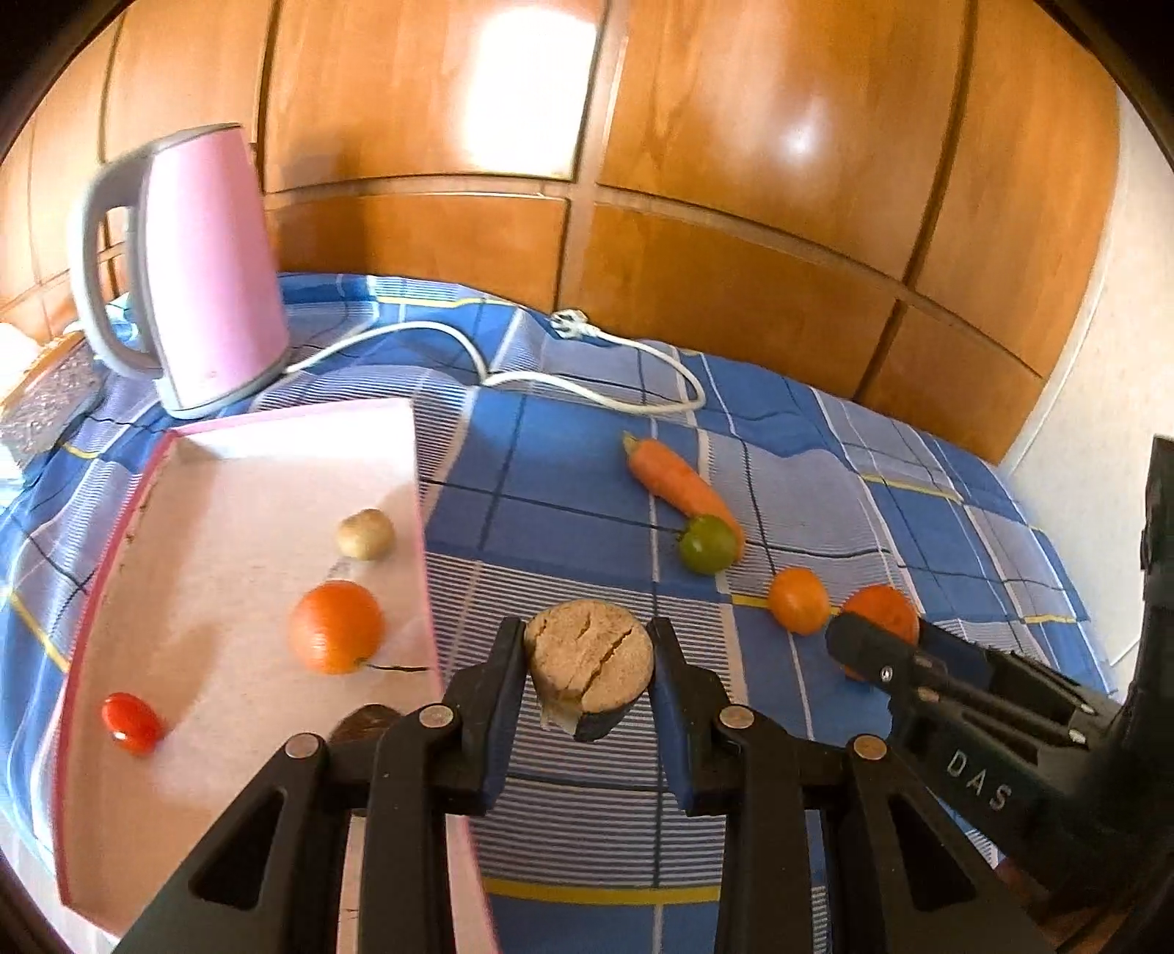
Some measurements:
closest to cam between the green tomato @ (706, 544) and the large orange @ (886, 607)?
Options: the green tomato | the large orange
the large orange
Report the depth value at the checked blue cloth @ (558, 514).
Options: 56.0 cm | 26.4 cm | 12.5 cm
26.4 cm
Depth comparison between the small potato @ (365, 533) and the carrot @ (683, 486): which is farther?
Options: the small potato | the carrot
the carrot
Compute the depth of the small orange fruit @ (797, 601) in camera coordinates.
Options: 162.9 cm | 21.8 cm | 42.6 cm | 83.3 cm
21.8 cm
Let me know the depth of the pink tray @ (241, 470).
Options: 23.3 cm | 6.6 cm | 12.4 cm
23.3 cm
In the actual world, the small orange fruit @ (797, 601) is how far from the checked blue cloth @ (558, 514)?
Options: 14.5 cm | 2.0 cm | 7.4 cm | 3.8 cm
14.5 cm
